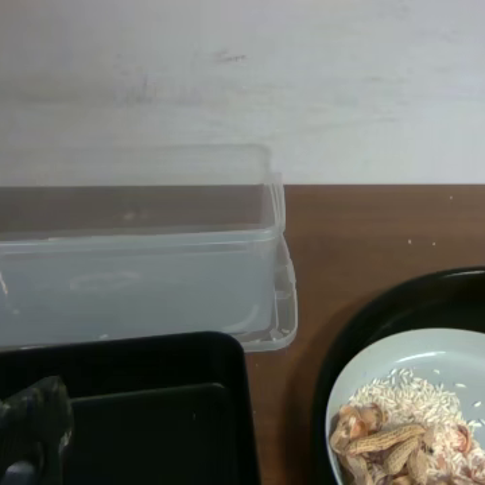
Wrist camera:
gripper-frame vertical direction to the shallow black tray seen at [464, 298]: down
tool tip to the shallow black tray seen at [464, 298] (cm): 34.2
